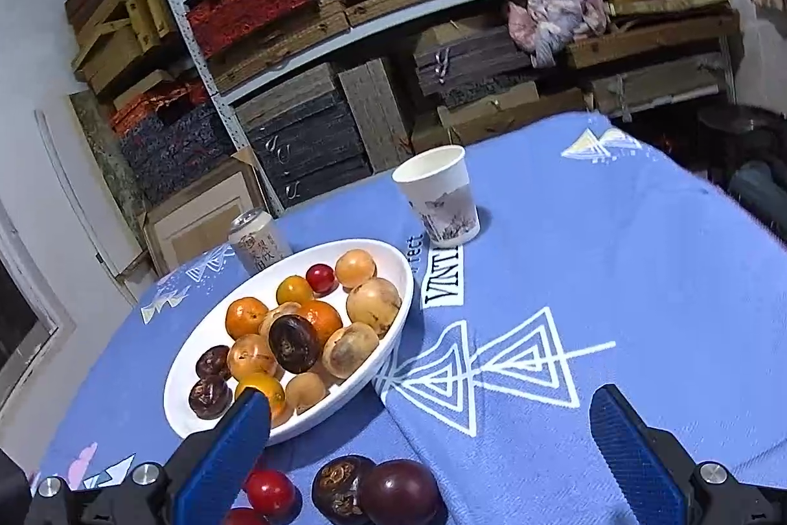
Q1. If this photo were flipped upside down, would the drink can at <255, 241> appear above the dark purple fruit at <399, 495>?
A1. No

Q2. To get the dark purple fruit at <399, 495> sharp after focusing on the paper cup at <440, 199>, would the focus have to move closer in?
A2. Yes

Q3. If the drink can at <255, 241> were slid straight toward the dark purple fruit at <399, 495>, would it move right or left across the image?
A3. Right

Q4. If objects are stored in an array ordered by image column, with index 0 at the left, which gets index 0: the dark purple fruit at <399, 495> or the drink can at <255, 241>?
A4. The drink can

Q5. A rangefinder aimed at the dark purple fruit at <399, 495> accidentally measured the paper cup at <440, 199> instead. Is the resulting reading for the dark purple fruit at <399, 495> too high or too low?
A5. Too high

